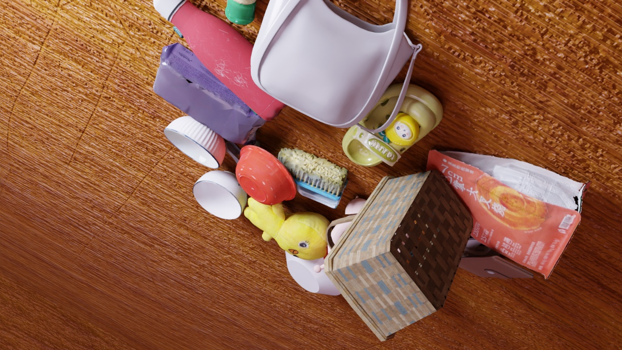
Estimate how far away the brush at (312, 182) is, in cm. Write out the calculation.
Edge pixels: (277, 156), (346, 186)
True size across the line of sight ≈ 13.6 cm
Size in pixels = √((346 - 277)² + (186 - 156)²) = 75 px
Focal length ≈ 450 px
Distance from the camera = focal length × true size / size in pixels = 450 × 13.6 / 75 = 81.6 cm
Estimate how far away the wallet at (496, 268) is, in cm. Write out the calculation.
Edge pixels: (459, 267), (531, 272)
True size across the line of sight ≈ 12.3 cm
Size in pixels = √((531 - 459)² + (272 - 267)²) = 72 px
Distance from the camera = focal length × true size / size in pixels = 450 × 12.3 / 72 = 76.9 cm
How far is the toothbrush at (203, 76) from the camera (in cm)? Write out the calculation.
Edge pixels: (163, 47), (257, 115)
True size across the line of sight ≈ 18.4 cm
Size in pixels = √((257 - 163)² + (115 - 47)²) = 116 px
Distance from the camera = focal length × true size / size in pixels = 450 × 18.4 / 116 = 71.4 cm
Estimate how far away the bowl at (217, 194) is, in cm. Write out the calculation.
Edge pixels: (193, 194), (247, 194)
True size across the line of sight ≈ 11.2 cm
Size in pixels = 247 - 193 = 54 px
Distance from the camera = focal length × true size / size in pixels = 450 × 11.2 / 54 = 93.3 cm
